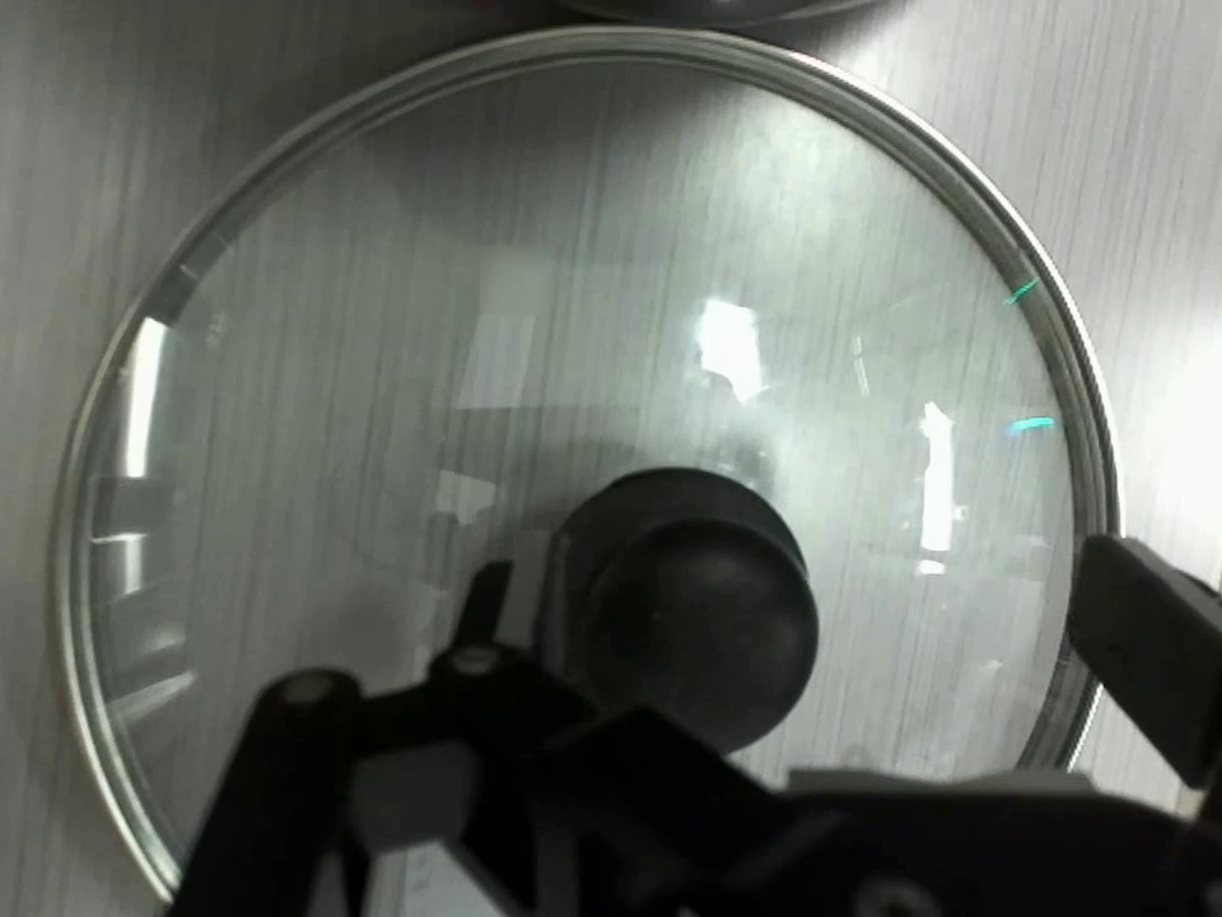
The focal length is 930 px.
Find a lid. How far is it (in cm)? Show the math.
Location: (614, 256)
Edge pixels: (61, 505), (1088, 357)
Span in pixels = √((1088 − 61)² + (505 − 357)²) = 1038 px
True span ≈ 25.0 cm
Depth = focal length × true span ÷ span in pixels = 930 × 25.0 ÷ 1038 = 22.4 cm
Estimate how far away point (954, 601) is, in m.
0.249
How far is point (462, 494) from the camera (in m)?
0.222
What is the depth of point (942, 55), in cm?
23.6
